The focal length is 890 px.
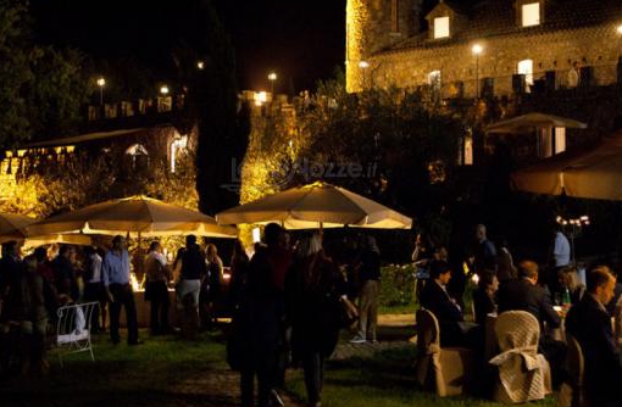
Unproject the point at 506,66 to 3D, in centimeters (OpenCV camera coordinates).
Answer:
(765, -537, 3478)

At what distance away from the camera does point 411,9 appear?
37.7 metres

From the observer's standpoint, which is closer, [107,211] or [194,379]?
[194,379]

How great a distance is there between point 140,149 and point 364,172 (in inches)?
493

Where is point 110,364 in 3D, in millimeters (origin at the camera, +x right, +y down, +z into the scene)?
(-2652, 2134, 11800)

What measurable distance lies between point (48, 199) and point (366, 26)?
1498 centimetres

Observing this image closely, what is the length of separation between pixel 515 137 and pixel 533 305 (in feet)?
70.2

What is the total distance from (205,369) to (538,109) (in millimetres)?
19650

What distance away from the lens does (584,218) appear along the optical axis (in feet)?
74.6

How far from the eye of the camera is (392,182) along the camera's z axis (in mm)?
25983

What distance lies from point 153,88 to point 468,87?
34.8 m

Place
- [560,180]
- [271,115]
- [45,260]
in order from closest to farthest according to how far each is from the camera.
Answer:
[560,180], [45,260], [271,115]

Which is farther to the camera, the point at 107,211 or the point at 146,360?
the point at 107,211

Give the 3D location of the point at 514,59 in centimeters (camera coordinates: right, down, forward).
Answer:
(790, -563, 3462)

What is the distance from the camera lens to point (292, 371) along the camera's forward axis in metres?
11.2

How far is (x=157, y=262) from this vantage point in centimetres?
1453

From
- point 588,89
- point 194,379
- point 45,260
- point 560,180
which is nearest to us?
point 560,180

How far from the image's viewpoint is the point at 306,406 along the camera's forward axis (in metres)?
9.13

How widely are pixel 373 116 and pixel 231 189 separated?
497cm

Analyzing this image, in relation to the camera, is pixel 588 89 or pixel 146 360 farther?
pixel 588 89

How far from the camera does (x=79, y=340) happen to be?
12770 millimetres

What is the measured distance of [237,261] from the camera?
12909 mm

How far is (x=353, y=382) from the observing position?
10.3 metres
